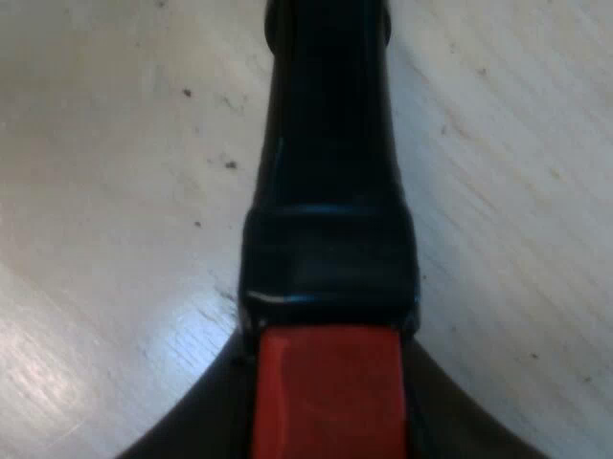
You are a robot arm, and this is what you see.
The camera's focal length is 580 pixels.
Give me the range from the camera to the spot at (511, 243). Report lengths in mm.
148 mm.

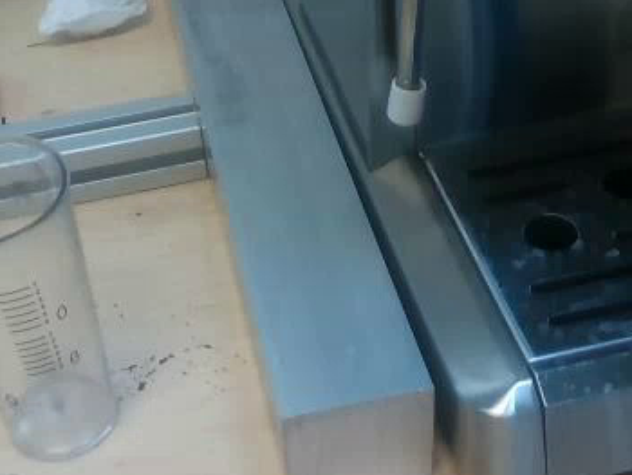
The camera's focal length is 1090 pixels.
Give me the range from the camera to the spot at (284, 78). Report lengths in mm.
477 mm.

